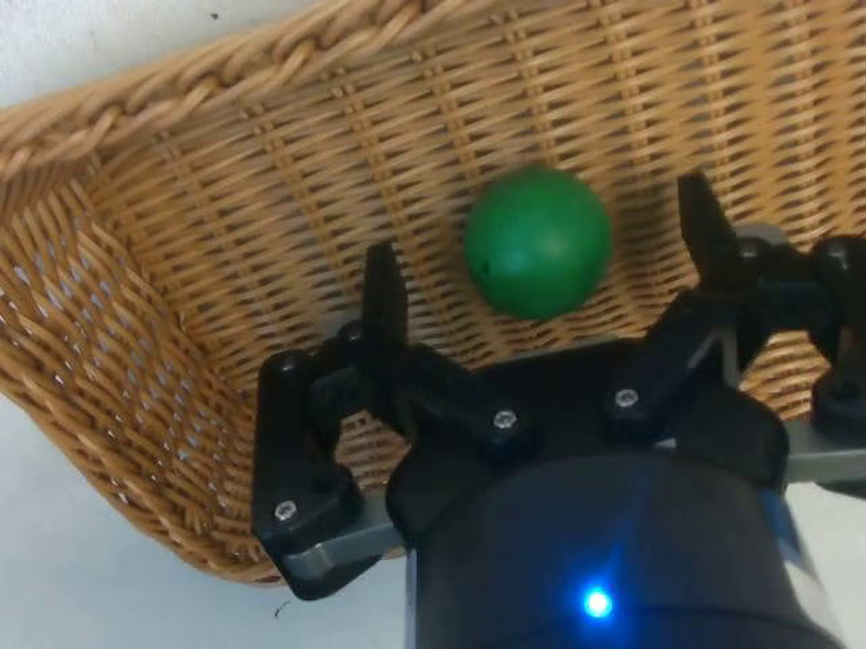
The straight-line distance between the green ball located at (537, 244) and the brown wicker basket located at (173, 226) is 11.7 cm.
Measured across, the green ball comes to 4.3 cm.
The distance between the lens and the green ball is 23.6 cm.
